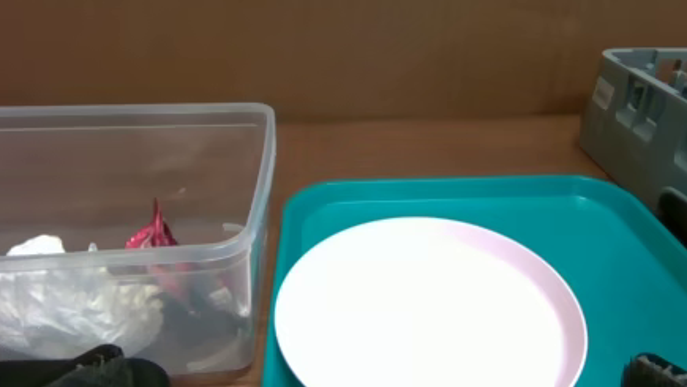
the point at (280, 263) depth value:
0.360 m
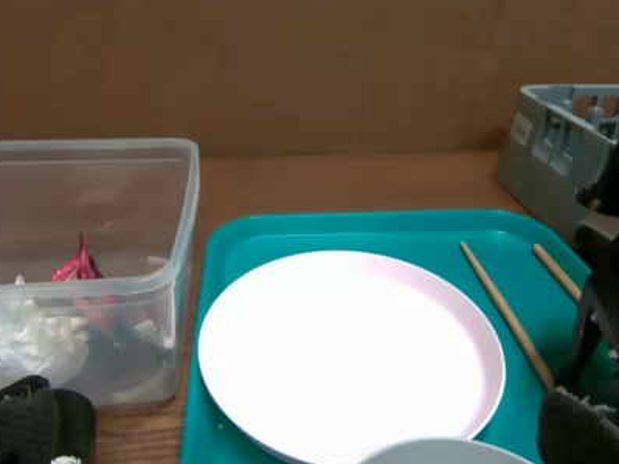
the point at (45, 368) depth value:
0.256 m
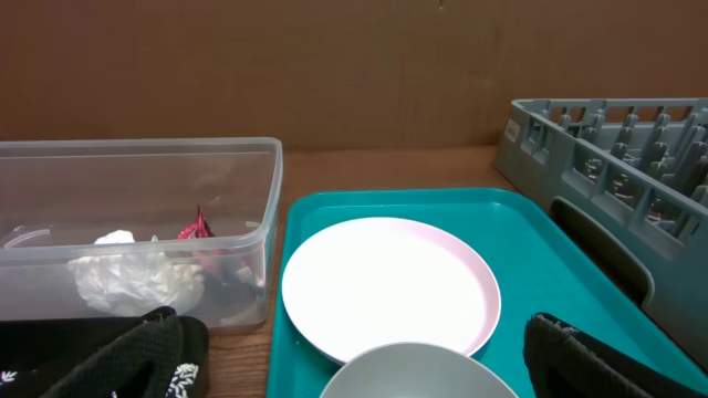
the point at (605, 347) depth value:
0.072 m
